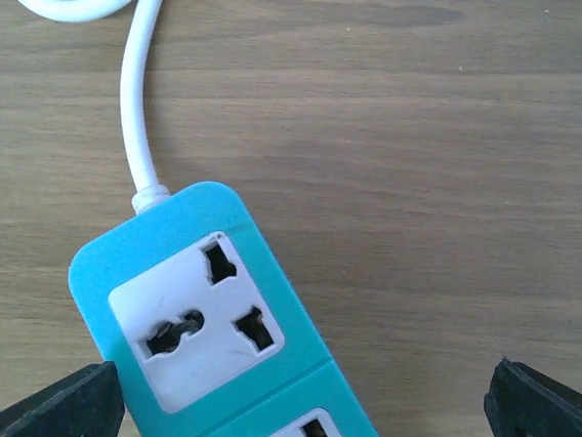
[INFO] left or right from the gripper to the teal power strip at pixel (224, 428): Left.
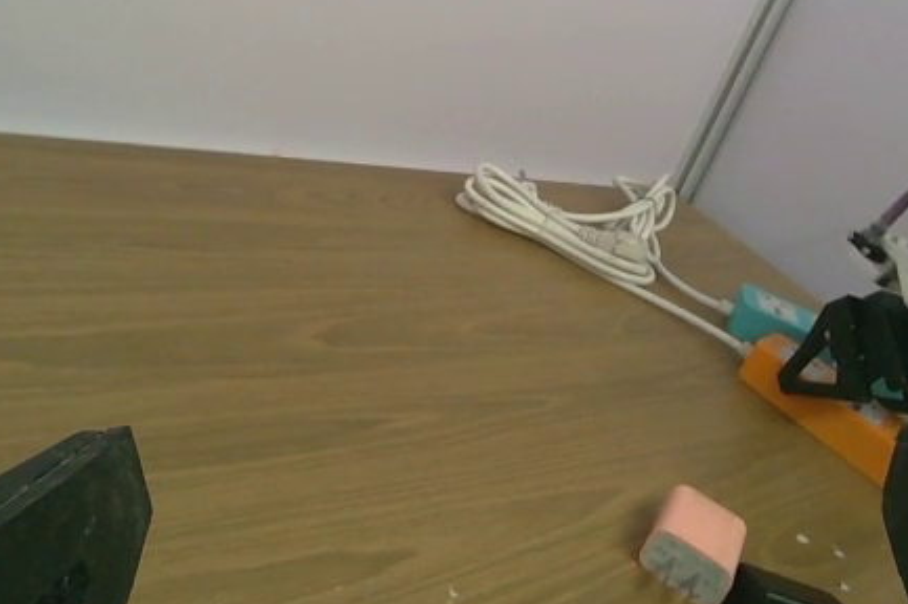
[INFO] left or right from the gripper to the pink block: Right.
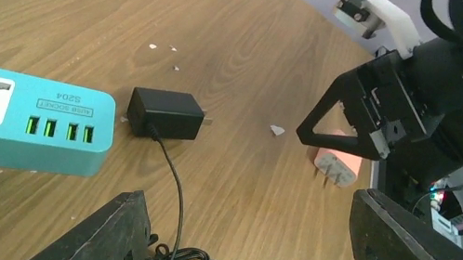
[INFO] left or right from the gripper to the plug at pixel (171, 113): Left.
